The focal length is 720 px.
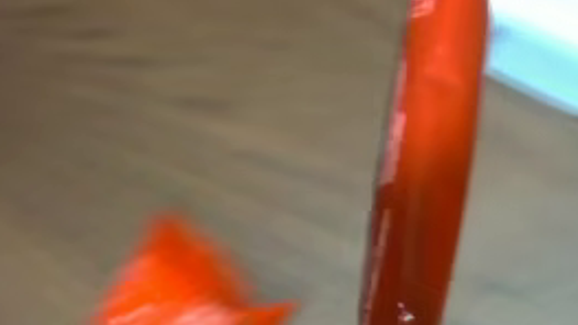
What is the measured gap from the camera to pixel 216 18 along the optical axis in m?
0.420

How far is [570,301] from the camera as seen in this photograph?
1.130 feet

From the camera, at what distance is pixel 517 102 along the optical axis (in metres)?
0.376

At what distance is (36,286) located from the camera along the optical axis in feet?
1.308

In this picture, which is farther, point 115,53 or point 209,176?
point 115,53

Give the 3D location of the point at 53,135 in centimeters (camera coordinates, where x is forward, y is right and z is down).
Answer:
(42.0, -13.0, -1.4)

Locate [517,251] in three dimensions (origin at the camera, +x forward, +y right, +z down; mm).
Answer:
(356, 118, 46)

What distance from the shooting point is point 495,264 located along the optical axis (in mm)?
356

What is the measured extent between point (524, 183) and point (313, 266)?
11.9 centimetres

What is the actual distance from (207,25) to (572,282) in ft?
0.801

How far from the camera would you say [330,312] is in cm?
36.5

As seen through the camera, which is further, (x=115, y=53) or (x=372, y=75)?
(x=115, y=53)

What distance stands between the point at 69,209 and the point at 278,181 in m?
0.117

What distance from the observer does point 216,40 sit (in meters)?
0.417

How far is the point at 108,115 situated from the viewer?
16.40 inches

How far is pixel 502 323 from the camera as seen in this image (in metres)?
0.348

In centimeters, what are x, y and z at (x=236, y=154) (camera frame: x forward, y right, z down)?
(39.7, -2.7, -0.3)

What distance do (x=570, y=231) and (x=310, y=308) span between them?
140 mm

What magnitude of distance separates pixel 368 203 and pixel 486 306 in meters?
0.082

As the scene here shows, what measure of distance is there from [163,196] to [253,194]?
0.163 feet
